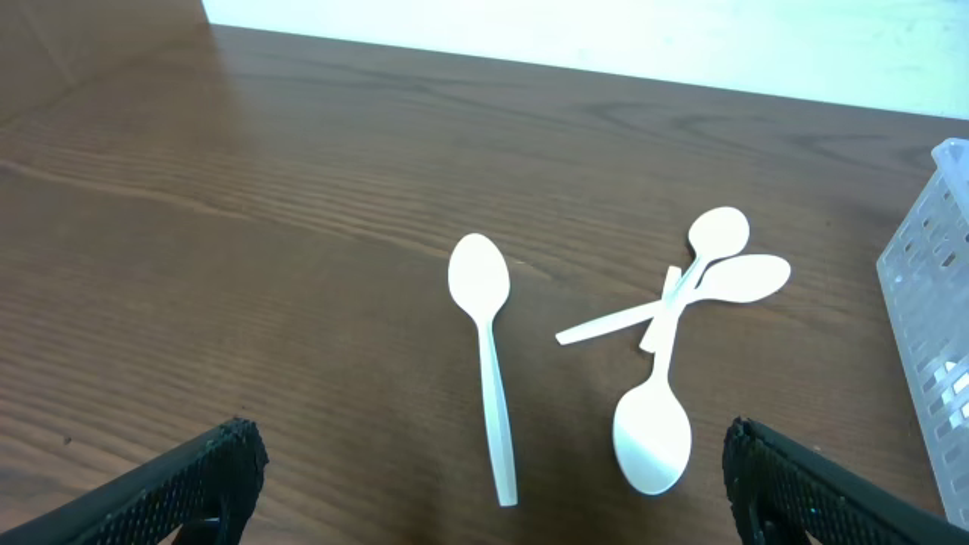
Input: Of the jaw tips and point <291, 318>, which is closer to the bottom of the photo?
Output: the jaw tips
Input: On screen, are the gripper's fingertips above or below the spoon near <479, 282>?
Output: below
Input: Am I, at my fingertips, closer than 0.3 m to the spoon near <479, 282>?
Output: yes
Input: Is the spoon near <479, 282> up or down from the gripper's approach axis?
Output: down
